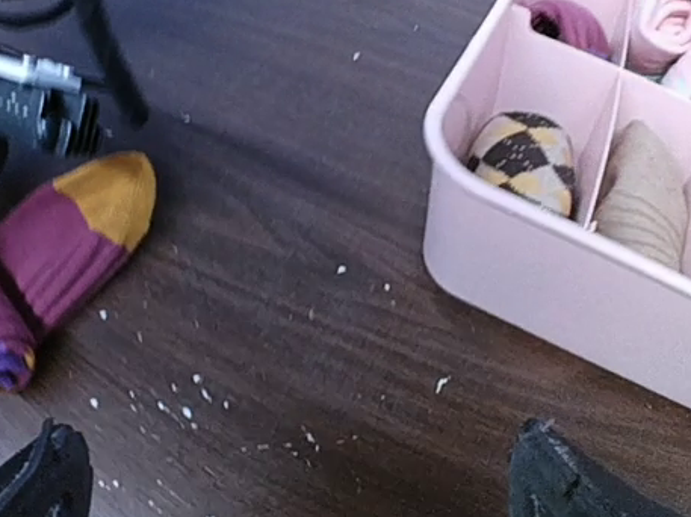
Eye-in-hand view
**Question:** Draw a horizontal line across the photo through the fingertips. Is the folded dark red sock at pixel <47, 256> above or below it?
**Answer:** above

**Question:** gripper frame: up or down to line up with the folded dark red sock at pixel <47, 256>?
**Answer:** down

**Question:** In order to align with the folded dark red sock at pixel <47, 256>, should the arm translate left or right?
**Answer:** left

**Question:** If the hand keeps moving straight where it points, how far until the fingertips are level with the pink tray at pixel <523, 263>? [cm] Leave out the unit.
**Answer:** 7.3

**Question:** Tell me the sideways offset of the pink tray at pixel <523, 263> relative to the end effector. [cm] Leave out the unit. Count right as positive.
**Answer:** 7.7

